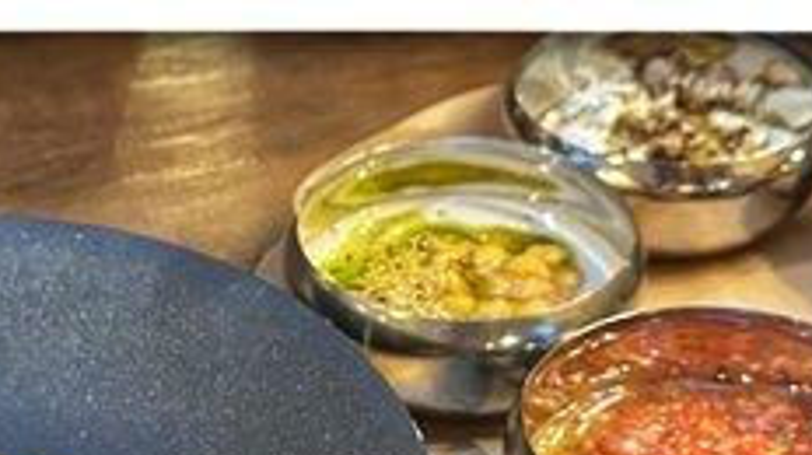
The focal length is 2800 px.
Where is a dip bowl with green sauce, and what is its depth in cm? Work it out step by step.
Location: (460, 250)
Endpoints: (292, 239), (638, 260)
Size in pixels = sqrt((638 - 292)^2 + (260 - 239)^2) = 347 px
Actual size ≈ 9.0 cm
Distance = focal length * actual size / size in pixels = 2800 * 9.0 / 347 = 72.6 cm
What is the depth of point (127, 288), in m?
0.673
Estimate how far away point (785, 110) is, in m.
0.776
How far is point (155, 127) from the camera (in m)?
0.789
